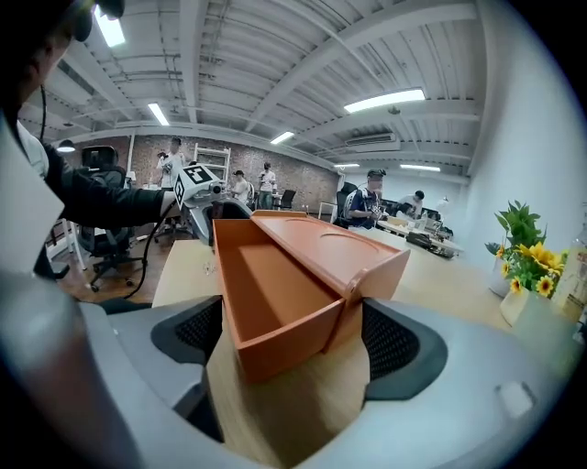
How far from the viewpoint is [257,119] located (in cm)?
296.7

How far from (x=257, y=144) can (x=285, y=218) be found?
5218mm

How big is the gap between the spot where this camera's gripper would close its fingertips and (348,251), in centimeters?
8.7

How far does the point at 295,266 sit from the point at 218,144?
532.7 cm

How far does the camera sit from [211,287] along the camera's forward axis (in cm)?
15.8

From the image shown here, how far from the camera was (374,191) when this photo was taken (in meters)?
1.786

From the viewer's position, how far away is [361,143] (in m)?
3.239

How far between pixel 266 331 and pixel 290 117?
14.613 feet

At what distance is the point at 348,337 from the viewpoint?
11.0 cm

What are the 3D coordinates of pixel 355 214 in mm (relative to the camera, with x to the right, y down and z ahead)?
(874, -241, 1831)

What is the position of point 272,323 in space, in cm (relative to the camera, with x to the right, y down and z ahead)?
(-2.0, 9.1, 12.1)

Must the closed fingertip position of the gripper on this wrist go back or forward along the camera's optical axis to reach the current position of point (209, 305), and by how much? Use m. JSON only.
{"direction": "back", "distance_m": 0.046}

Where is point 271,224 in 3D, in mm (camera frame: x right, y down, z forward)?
(-34, -11, 214)

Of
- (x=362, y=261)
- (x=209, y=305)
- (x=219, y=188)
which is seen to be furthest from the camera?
(x=219, y=188)

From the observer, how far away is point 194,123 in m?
2.847

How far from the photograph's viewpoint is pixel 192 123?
282.6 cm

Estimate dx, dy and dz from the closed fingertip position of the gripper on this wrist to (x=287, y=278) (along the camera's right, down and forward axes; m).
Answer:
(-0.001, 0.015, 0.088)

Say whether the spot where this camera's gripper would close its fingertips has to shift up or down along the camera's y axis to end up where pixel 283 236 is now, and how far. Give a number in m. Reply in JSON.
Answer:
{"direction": "up", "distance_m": 0.047}

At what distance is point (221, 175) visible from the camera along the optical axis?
161.94 inches

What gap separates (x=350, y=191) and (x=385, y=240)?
1839mm

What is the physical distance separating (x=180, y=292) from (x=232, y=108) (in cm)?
448.8

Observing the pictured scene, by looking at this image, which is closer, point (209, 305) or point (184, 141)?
point (209, 305)

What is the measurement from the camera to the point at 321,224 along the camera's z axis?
26.6 cm

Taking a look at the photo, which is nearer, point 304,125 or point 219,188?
point 219,188

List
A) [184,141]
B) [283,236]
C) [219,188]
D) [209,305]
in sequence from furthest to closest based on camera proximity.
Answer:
[184,141] > [219,188] > [283,236] > [209,305]

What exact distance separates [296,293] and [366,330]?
11.1 centimetres
